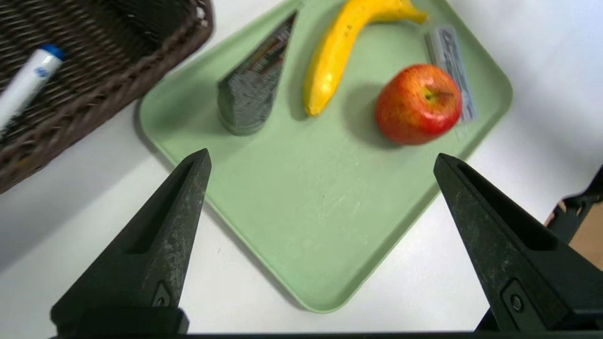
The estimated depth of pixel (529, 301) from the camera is 73 mm.
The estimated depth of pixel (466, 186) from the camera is 102 mm.
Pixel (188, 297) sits 266 mm from the camera.
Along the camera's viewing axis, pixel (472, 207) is 98 mm out.
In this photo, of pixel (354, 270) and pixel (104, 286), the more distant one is pixel (354, 270).
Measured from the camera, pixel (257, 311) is 278 mm away.
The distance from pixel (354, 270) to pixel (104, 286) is 270 mm.
